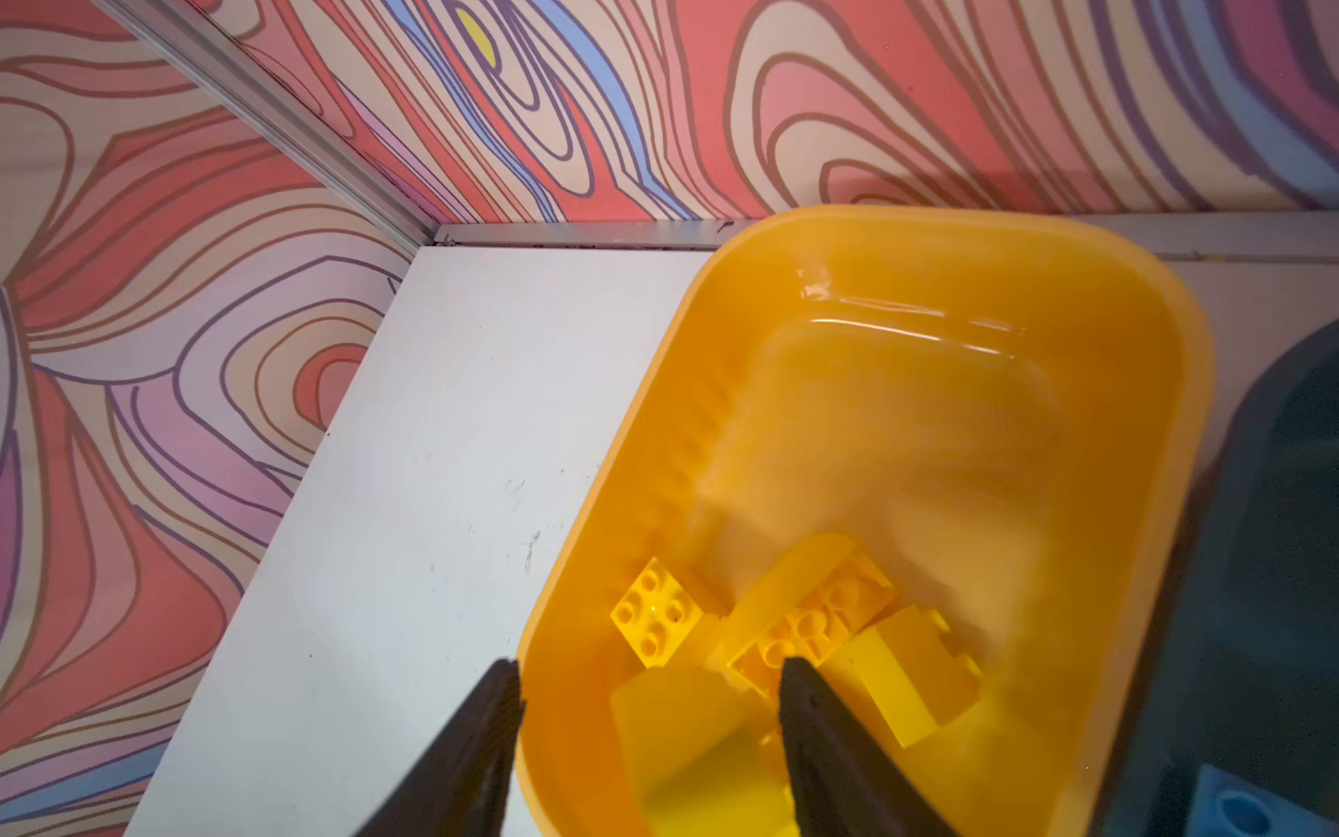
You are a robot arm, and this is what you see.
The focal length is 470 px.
teleop here, will the yellow lego located at (923, 684) fit between the pads at 50 mm open? Answer: yep
how far between the yellow lego located at (923, 684) and the yellow-orange plastic tub located at (932, 381)
(Unit: mm) Use a full sentence. Answer: The distance from the yellow lego located at (923, 684) to the yellow-orange plastic tub located at (932, 381) is 117 mm.
Depth check: which is nearer the camera, the yellow lego located at (923, 684) or the yellow-orange plastic tub located at (932, 381)? Use a full sentence. Answer: Of the yellow lego located at (923, 684) and the yellow-orange plastic tub located at (932, 381), nearest the camera position is the yellow lego.
